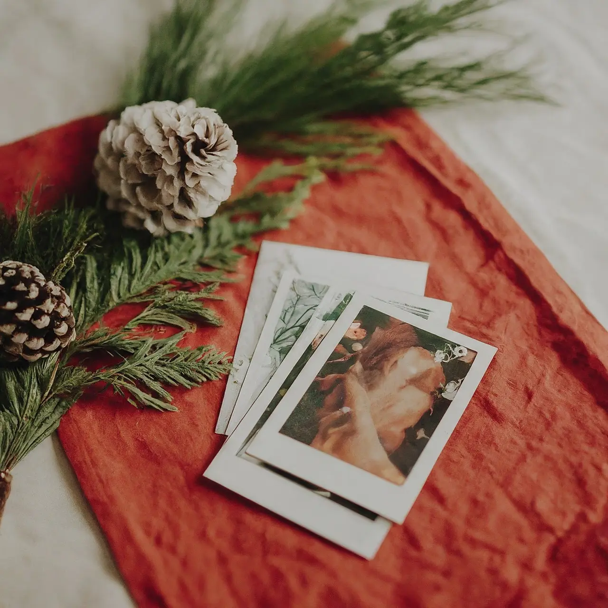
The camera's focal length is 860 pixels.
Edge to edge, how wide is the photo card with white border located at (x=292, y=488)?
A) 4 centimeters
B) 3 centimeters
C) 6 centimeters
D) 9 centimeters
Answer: C
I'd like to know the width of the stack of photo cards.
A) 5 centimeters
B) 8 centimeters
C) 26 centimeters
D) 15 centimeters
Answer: B
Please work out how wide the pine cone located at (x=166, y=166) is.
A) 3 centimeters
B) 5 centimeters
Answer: B
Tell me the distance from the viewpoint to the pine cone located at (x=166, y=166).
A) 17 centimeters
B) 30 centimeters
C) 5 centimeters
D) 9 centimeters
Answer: B
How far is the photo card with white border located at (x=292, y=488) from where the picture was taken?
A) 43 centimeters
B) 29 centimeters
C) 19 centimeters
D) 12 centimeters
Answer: B
